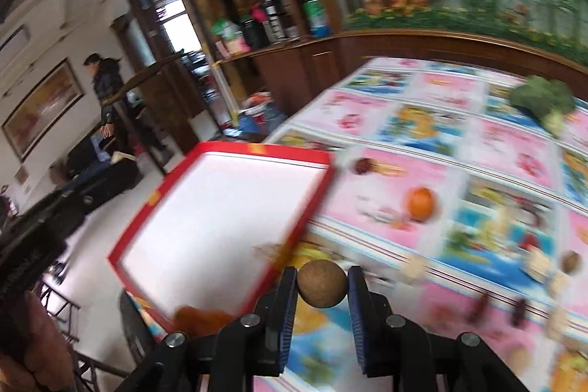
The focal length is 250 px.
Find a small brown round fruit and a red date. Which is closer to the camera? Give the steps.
Small brown round fruit: pixel (322, 283), depth ≈ 10.9 cm
Red date: pixel (363, 165), depth ≈ 30.0 cm
Depths: 10.9 < 30.0
Closer: small brown round fruit
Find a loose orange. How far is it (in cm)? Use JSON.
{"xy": [421, 203], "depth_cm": 22.3}
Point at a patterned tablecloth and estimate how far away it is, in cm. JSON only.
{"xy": [505, 140], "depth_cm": 28.3}
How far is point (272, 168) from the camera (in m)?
0.341
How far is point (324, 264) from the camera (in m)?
0.115
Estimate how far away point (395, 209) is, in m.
0.260
